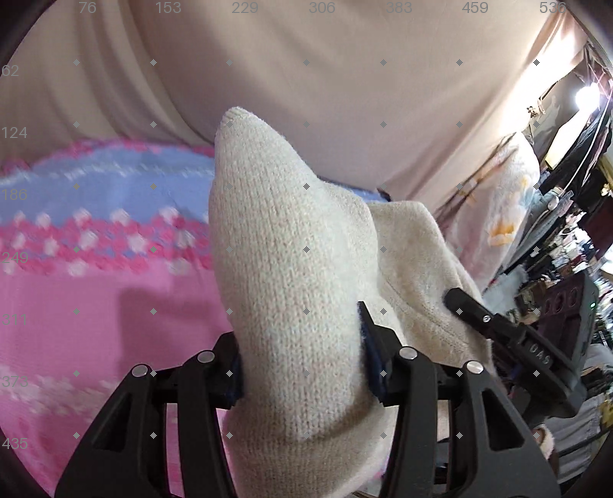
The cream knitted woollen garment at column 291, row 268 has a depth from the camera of 0.085 metres.
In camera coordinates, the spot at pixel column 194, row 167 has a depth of 0.460 metres.
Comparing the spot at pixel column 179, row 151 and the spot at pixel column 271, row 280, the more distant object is the spot at pixel column 179, row 151.
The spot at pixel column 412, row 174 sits 0.601 metres from the camera.
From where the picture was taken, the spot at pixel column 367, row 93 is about 0.368 metres away.
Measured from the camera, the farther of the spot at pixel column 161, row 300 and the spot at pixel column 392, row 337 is the spot at pixel column 161, row 300.
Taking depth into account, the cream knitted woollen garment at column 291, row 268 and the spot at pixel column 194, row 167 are 0.485 metres apart.
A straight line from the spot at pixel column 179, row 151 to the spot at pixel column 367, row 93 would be 0.439 metres long.
